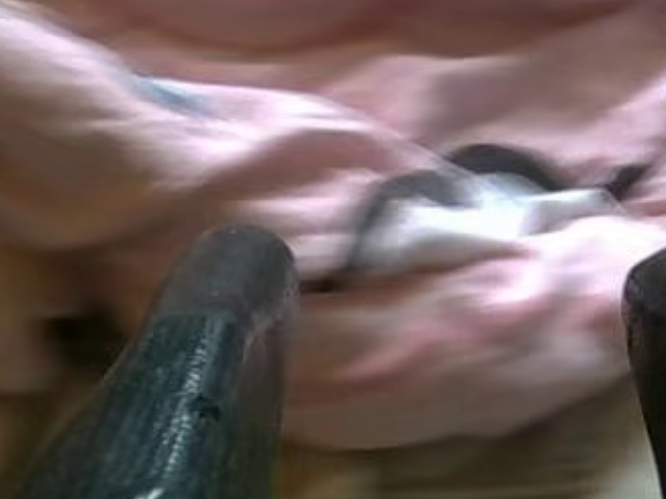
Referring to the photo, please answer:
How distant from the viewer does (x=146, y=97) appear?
0.193m

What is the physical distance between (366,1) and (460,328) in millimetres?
128

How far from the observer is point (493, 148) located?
0.276 metres

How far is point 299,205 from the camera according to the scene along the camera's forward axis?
196 millimetres

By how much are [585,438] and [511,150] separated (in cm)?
9.7

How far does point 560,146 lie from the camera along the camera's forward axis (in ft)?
0.921

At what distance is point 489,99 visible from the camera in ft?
0.927

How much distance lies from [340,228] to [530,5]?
5.61 inches

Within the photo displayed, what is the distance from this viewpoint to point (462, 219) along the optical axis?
0.735 feet

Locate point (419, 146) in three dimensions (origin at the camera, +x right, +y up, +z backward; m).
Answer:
(0.027, 0.033, -0.261)

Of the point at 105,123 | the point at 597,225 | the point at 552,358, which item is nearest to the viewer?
the point at 105,123

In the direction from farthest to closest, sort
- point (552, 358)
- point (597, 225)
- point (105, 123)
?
1. point (597, 225)
2. point (552, 358)
3. point (105, 123)

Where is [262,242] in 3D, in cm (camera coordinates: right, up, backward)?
(-0.9, 0.1, -10.3)

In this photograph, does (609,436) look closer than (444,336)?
No

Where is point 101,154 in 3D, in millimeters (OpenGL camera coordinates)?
(-51, 21, -187)

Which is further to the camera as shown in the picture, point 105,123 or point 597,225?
point 597,225

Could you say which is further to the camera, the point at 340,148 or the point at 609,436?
the point at 609,436

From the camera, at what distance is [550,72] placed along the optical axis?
0.953ft

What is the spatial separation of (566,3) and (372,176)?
13.4cm

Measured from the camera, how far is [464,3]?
28.7 cm

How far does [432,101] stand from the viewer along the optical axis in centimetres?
27.6

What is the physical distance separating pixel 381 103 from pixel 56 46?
111mm

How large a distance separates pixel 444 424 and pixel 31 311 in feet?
0.369
